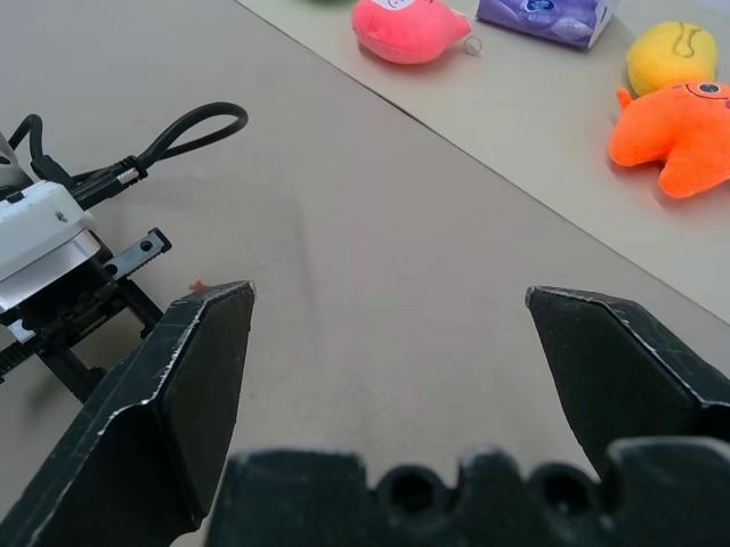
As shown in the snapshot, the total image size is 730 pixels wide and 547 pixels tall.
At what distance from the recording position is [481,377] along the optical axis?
0.242 m

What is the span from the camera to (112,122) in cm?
35.1

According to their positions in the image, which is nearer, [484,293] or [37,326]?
[37,326]

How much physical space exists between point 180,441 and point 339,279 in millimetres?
215

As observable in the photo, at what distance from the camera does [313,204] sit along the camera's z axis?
1.024ft

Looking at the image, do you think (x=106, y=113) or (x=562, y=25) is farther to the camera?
(x=562, y=25)

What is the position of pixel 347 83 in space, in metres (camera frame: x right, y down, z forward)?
(-0.011, -0.172, 0.408)

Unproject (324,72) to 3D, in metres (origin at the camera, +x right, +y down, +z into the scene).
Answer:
(-0.033, -0.187, 0.418)

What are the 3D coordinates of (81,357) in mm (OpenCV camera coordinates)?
(-147, 45, 237)

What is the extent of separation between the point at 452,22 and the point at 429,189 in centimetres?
19.3

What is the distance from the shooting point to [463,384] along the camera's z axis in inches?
9.40

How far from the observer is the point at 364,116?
37.9cm

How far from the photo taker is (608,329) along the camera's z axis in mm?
73

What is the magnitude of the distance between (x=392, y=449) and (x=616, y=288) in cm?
17.8

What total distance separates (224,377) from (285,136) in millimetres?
307

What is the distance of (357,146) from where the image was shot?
0.355 m

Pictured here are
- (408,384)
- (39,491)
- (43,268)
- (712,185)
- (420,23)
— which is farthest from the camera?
(420,23)

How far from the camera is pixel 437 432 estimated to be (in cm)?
22.3

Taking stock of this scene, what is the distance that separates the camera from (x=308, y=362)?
0.793ft

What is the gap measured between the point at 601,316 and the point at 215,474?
6.9 centimetres

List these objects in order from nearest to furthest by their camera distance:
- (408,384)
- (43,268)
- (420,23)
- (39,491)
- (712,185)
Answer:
(39,491) → (43,268) → (408,384) → (712,185) → (420,23)

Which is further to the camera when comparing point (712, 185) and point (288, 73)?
point (288, 73)

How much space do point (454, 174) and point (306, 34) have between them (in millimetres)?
242
